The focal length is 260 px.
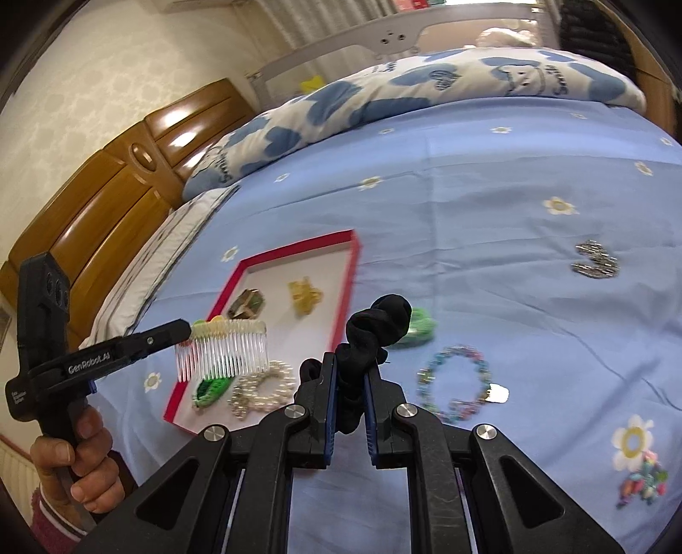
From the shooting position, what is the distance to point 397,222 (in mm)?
352

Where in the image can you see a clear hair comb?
(226, 352)

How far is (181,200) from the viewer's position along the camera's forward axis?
3.323 ft

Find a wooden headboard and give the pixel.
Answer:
(102, 205)

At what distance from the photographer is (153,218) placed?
0.893 m

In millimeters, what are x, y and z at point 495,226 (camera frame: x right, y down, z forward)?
(180, -81, 276)

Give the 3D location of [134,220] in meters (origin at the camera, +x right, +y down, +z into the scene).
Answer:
(-0.902, -0.306, 0.811)

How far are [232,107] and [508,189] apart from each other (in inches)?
67.07

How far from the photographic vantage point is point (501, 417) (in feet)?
0.500

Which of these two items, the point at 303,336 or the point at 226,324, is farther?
the point at 303,336

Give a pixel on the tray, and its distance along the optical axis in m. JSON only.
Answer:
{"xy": [348, 277], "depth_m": 0.292}

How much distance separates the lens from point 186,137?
1011 mm

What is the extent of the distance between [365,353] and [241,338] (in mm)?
147

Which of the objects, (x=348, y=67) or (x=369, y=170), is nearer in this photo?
(x=369, y=170)

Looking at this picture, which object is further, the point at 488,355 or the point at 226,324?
the point at 226,324

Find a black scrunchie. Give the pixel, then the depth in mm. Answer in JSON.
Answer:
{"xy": [375, 333], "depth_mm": 122}

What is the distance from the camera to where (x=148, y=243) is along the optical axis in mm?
788

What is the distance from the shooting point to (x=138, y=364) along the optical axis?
0.391 metres

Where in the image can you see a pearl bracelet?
[264,390]

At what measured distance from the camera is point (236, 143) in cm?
86.6

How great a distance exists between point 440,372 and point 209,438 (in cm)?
18.4

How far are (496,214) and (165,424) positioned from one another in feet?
1.712

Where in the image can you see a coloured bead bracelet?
[458, 384]
